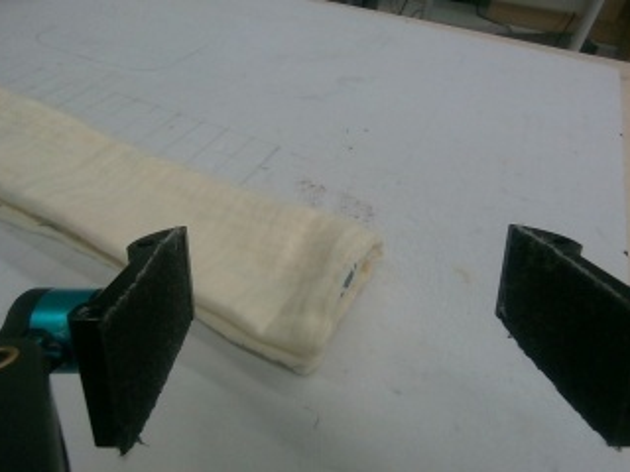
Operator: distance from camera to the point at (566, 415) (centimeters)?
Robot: 15.8cm
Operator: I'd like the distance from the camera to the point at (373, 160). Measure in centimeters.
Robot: 26.2cm
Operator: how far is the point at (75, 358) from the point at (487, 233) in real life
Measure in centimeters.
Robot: 20.1cm
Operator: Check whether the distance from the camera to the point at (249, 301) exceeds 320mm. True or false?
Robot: false
